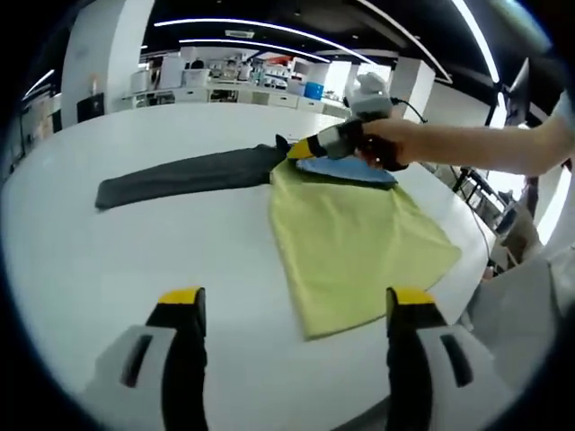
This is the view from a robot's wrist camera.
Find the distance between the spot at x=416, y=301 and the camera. 8.3 cm.
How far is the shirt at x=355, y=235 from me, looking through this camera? 25.7 cm.
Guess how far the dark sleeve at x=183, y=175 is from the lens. 27.7 cm.
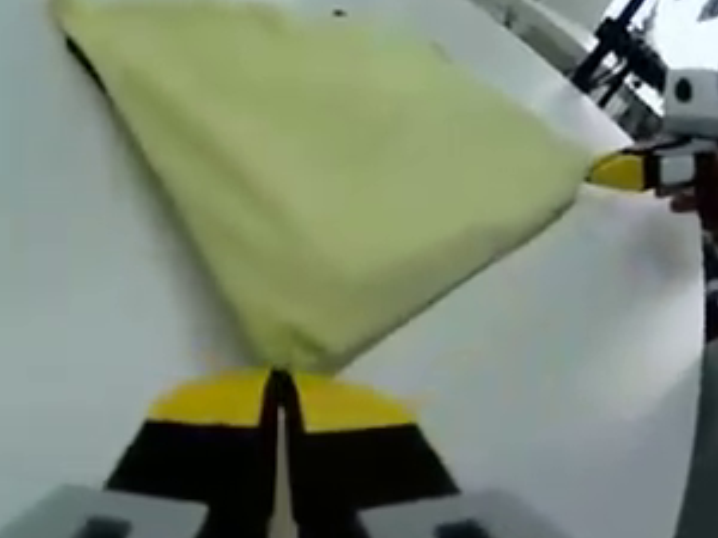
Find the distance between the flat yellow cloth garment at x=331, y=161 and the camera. 21.9 cm.
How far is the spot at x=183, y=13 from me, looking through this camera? 23.7 cm.
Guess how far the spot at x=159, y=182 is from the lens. 15.9 cm.
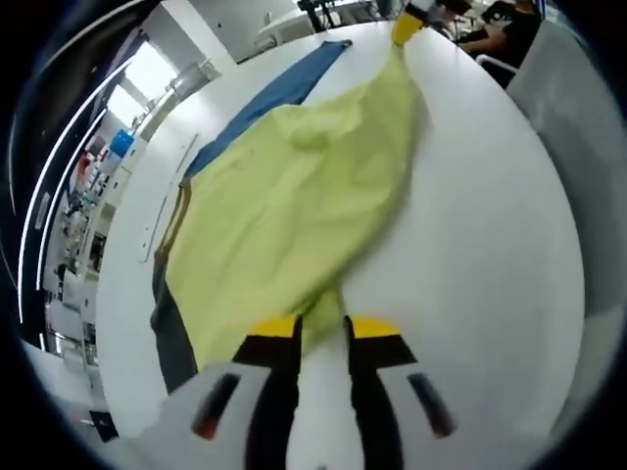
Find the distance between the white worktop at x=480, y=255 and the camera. 11.4 cm.
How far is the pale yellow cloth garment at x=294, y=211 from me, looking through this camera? 17.4 cm.
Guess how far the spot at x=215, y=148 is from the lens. 27.6 cm.
